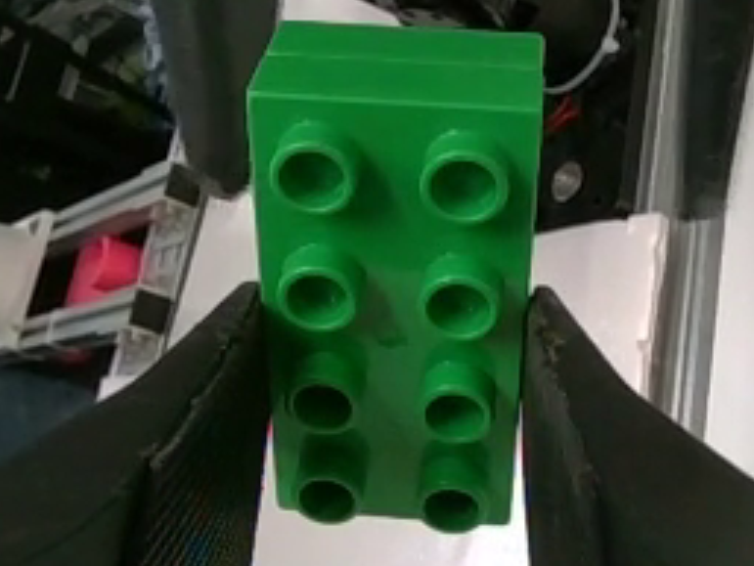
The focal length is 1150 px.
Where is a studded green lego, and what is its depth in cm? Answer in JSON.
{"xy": [394, 133], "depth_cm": 12.2}
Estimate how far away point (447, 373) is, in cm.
13.6
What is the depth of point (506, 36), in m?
0.135
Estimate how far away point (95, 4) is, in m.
3.131
